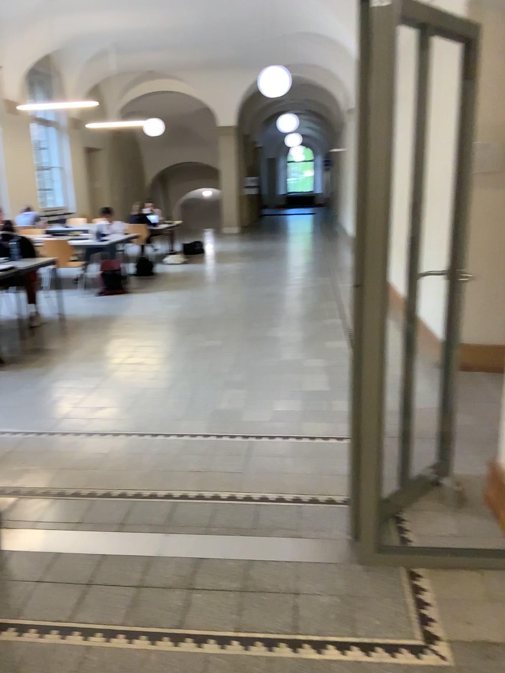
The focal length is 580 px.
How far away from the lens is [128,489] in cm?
291

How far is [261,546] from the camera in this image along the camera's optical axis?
7.97 feet

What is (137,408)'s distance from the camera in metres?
3.99

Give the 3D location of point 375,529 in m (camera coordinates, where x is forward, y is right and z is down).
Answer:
(2.36, 0.50, 0.79)

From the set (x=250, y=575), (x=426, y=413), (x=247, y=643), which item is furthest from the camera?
(x=426, y=413)

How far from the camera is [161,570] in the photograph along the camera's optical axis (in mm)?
2295

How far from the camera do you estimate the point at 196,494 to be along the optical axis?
2.85 metres

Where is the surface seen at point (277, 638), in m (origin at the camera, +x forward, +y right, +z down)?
(1.93, 0.08, 1.01)

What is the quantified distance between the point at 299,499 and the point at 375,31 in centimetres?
199

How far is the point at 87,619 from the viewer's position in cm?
204

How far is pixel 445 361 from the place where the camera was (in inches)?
83.9

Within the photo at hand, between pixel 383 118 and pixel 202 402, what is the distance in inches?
101

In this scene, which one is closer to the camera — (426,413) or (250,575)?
(250,575)

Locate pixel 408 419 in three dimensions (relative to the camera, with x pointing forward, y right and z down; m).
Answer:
(2.34, 0.63, 0.33)

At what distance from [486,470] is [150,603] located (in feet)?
4.65

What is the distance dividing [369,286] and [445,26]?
2.93 ft

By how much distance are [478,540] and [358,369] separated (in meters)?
0.86

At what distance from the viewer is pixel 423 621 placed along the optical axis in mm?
1988

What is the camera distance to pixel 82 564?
92.0 inches

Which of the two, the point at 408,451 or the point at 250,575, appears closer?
the point at 250,575

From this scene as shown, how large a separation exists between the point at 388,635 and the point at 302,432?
165cm

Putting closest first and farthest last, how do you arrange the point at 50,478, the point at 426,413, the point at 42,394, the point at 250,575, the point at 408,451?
the point at 250,575, the point at 408,451, the point at 426,413, the point at 50,478, the point at 42,394

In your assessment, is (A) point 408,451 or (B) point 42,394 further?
(B) point 42,394
